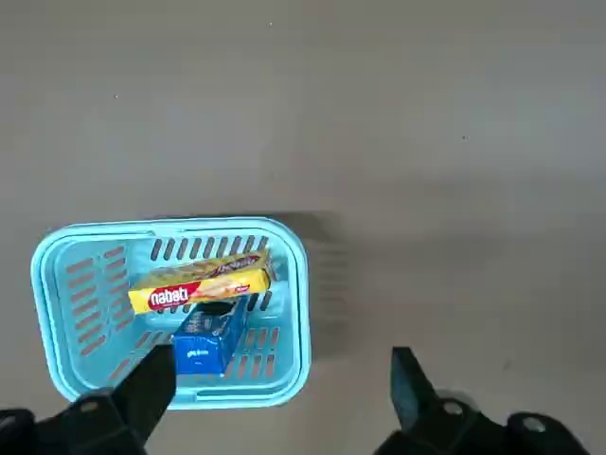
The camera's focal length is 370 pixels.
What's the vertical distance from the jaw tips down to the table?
~43.8 centimetres
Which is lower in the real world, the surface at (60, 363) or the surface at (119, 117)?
the surface at (119, 117)
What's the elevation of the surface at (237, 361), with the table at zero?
~10.5 centimetres
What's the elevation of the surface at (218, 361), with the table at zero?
~17.4 centimetres
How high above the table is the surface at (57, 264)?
~16.0 centimetres
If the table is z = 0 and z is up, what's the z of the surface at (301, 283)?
~17.6 centimetres
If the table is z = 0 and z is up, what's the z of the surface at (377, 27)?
~0.0 centimetres
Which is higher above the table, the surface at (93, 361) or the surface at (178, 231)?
the surface at (178, 231)
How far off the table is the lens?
~58.1 centimetres
